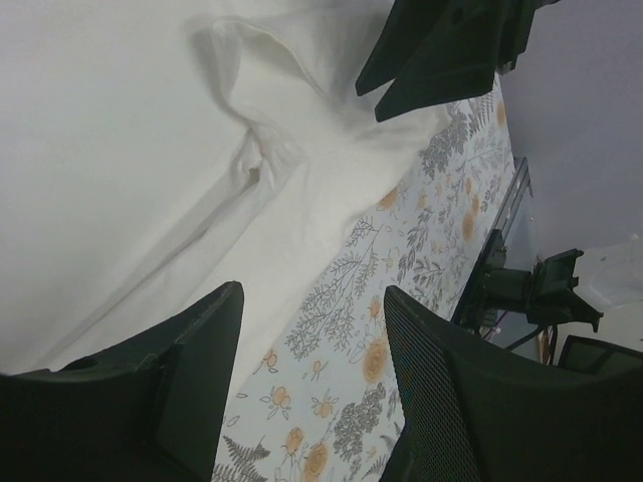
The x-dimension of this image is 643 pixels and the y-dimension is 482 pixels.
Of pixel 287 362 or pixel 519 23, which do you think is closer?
pixel 519 23

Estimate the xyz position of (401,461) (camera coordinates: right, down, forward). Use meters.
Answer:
(0.098, 0.242, 0.436)

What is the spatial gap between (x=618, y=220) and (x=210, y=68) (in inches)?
31.32

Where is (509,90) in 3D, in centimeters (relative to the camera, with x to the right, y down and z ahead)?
(32.5, -25.5, 64.7)

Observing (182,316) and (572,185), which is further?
(572,185)

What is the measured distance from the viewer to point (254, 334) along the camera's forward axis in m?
0.260

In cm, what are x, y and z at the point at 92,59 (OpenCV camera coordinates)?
(-10.3, -8.6, 18.1)

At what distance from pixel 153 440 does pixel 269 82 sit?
234 mm

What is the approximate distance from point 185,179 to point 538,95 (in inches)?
25.00

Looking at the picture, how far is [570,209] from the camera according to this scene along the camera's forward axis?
755mm

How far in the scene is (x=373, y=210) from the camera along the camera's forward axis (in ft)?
1.201

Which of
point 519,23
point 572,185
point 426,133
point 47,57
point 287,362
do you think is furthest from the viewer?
point 572,185

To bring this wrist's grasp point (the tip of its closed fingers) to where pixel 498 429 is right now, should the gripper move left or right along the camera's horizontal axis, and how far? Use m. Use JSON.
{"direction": "right", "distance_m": 0.028}

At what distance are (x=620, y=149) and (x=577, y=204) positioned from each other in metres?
0.132

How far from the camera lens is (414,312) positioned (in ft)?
0.358

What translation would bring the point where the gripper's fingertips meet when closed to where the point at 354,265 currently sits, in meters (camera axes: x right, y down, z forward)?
(0.037, 0.000, 0.198)

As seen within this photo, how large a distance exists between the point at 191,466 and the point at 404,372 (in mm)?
61

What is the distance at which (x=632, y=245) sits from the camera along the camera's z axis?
1.417 feet

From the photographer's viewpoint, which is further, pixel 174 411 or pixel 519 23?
pixel 519 23

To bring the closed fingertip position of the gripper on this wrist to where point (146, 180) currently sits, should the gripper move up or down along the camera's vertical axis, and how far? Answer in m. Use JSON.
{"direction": "up", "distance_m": 0.051}

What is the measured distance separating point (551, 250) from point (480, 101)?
0.448 metres

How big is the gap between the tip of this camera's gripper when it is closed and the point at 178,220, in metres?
0.107

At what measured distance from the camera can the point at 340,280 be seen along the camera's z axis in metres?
0.334

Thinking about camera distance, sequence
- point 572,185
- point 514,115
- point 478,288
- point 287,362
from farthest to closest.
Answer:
point 572,185 → point 514,115 → point 478,288 → point 287,362

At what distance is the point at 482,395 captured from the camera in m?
0.061

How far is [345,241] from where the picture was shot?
0.325 metres

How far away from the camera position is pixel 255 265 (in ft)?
0.861
